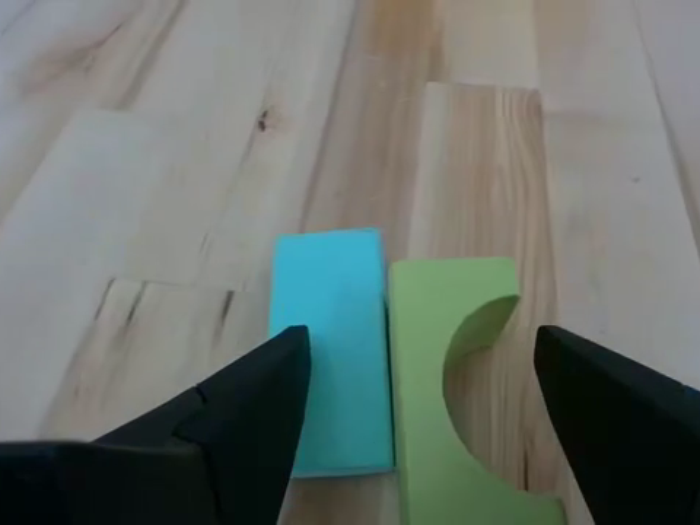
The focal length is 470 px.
Please report the distance between the lens and the spot at <521, 155>. Report lengths in inches. Digits only. 6.3
Depth reading at the spot at <204, 417>, in inches? Digits only. 2.6
the depth at the spot at <85, 60>, in inches? Digits only. 7.9
Is it the light green notched wooden block at <419, 394> or the spot at <180, 493> that's closer to the camera? spot at <180, 493>
